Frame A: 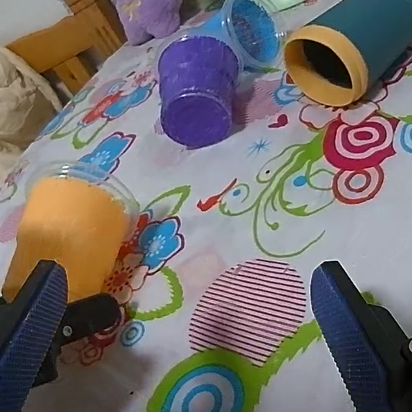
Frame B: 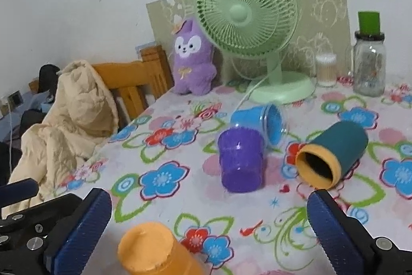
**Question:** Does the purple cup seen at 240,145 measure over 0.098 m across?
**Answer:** No

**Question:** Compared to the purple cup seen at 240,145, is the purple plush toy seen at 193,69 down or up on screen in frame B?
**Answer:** Up

